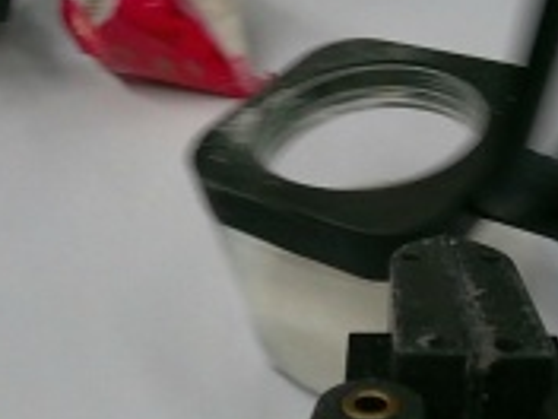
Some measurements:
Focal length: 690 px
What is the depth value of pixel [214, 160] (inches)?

~6.6in

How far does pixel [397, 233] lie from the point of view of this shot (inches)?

~5.4in

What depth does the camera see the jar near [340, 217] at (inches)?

~5.6in

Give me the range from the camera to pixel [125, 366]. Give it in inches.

~9.3in

